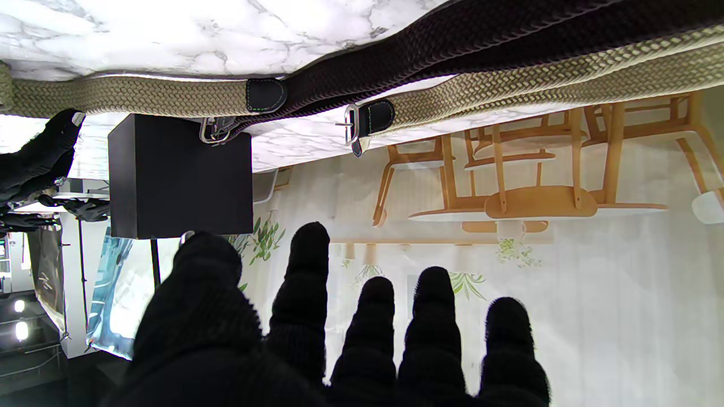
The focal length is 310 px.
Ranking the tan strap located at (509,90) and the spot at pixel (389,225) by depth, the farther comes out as the spot at pixel (389,225).
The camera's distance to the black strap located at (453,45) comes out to 0.181 m.
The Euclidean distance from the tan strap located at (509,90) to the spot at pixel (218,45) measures 0.225 m.
